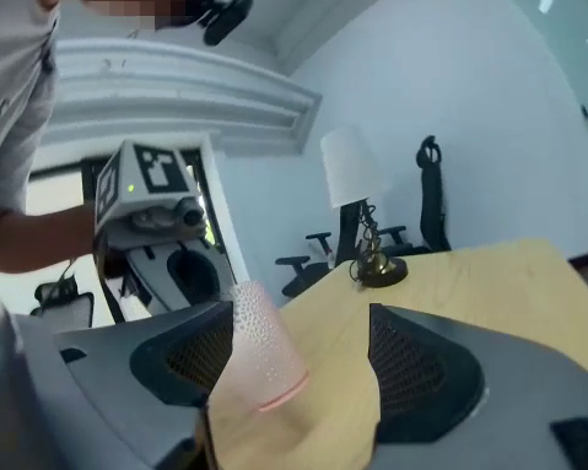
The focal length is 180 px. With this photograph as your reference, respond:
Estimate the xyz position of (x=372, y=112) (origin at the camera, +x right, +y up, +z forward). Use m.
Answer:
(0.638, 0.978, 1.246)

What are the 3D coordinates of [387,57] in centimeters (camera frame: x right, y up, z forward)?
(73.0, 135.7, 97.6)

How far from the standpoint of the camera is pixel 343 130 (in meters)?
0.38

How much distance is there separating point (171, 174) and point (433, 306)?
0.42 m

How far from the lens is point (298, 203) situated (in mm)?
1801

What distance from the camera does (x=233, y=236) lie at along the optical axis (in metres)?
1.38

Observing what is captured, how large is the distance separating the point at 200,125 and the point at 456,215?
203.0 centimetres

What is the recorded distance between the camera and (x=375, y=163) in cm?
37.4

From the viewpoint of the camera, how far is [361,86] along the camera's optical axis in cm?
121.7

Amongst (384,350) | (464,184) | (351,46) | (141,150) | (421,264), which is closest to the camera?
(384,350)

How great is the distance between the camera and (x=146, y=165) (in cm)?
13.3

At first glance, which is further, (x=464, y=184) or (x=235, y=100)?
(x=235, y=100)

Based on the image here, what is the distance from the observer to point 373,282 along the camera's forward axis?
0.41 metres

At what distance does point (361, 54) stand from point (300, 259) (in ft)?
5.68

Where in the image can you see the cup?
(260,345)

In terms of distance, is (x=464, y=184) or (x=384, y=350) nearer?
(x=384, y=350)

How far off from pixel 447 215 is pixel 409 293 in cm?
118.0

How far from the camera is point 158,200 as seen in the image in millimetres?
135
